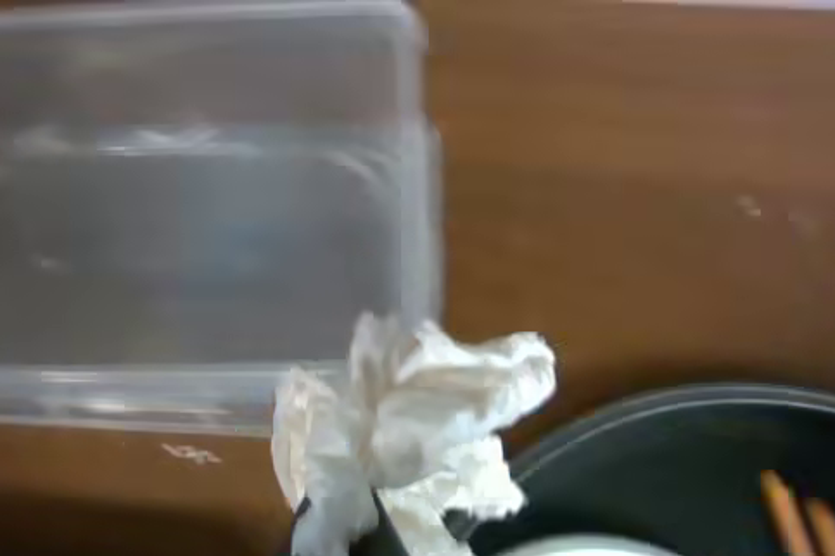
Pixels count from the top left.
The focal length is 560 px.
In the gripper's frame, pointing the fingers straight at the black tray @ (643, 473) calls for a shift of 14.5 cm right and 11.9 cm down.
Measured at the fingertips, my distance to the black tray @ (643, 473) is 23.4 cm.
